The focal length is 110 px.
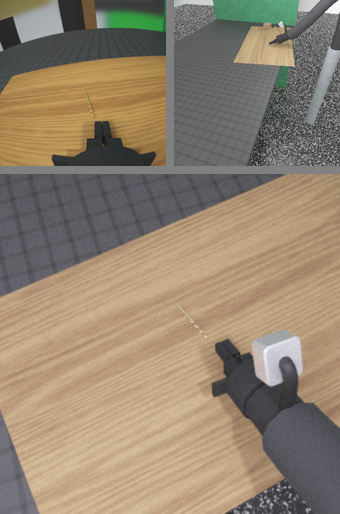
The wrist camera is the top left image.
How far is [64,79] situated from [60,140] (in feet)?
0.484

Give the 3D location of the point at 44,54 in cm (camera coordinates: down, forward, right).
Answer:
(-12.3, 42.1, -16.4)

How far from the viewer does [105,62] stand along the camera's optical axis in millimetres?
281

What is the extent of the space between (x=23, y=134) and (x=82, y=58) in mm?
259

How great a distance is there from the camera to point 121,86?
20.1cm

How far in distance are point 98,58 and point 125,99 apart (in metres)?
0.170

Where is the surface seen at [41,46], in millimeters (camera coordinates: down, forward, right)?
(-206, 541, -236)

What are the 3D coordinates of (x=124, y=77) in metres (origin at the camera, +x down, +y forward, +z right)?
(-0.014, 0.223, 0.092)

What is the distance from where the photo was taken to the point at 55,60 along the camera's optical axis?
345 mm

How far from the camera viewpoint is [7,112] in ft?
0.640

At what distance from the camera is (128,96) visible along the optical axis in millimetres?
178

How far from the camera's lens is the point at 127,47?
0.353 metres

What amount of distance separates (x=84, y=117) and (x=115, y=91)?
78mm

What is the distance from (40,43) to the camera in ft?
1.965

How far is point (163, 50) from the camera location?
0.314m

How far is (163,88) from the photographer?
17.4 centimetres

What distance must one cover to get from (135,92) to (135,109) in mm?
40
